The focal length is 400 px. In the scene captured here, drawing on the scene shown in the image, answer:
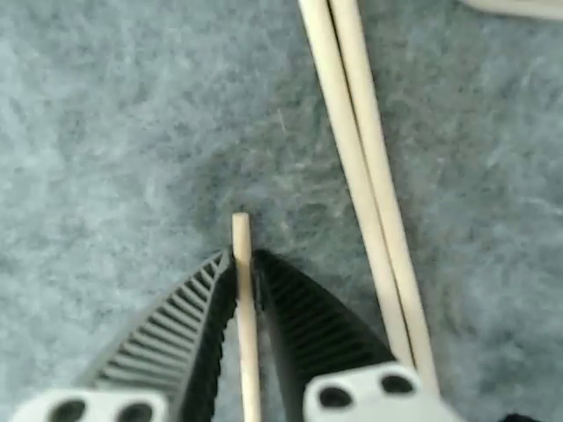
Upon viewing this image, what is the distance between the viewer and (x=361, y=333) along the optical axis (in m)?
0.090

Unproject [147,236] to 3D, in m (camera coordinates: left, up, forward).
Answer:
(0.038, -0.007, 0.111)

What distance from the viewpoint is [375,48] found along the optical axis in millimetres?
98

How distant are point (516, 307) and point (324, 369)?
77 mm

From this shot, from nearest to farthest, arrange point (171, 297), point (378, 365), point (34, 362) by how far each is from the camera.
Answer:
point (378, 365) → point (171, 297) → point (34, 362)

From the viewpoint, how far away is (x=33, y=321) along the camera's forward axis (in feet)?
0.391

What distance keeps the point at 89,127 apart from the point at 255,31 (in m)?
0.048

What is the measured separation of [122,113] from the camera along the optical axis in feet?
0.330

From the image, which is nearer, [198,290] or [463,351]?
[198,290]

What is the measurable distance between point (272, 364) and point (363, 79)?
0.091m

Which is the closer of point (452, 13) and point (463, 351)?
point (452, 13)

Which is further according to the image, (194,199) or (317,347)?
(194,199)

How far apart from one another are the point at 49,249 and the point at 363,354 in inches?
3.50

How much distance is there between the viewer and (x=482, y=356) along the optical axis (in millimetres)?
130

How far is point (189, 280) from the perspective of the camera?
10.5cm

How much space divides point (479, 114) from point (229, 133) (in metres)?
0.066

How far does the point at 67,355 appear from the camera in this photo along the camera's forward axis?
12.4 centimetres

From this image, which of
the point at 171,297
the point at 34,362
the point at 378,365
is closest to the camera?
the point at 378,365

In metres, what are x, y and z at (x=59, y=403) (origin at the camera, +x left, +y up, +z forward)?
(0.039, -0.034, 0.069)

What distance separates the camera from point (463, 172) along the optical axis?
109 mm

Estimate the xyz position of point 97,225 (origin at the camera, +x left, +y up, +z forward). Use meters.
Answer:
(0.051, -0.004, 0.110)

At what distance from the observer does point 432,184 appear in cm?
11.0

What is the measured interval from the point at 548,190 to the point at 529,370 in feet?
0.207
